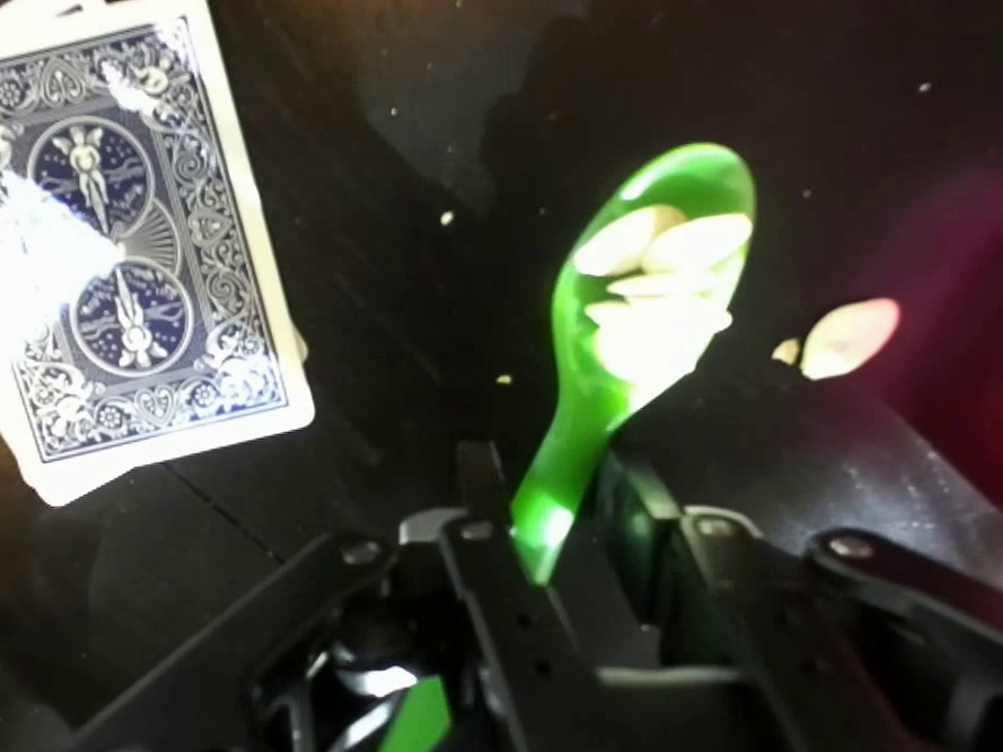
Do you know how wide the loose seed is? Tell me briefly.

About 0.014m, judging by the image.

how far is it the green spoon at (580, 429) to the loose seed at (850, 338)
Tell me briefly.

Roughly 0.064m.

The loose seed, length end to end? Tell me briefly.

0.023m.

